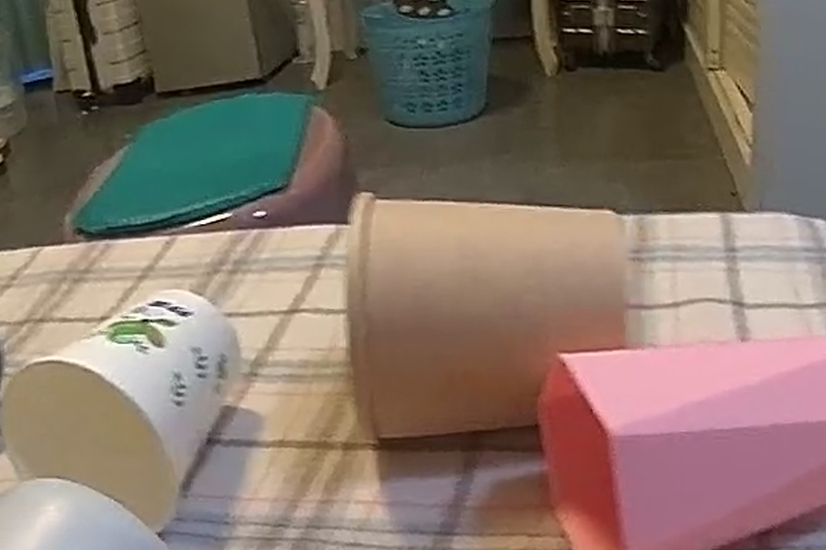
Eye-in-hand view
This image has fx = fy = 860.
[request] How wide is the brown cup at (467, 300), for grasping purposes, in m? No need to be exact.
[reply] 0.09
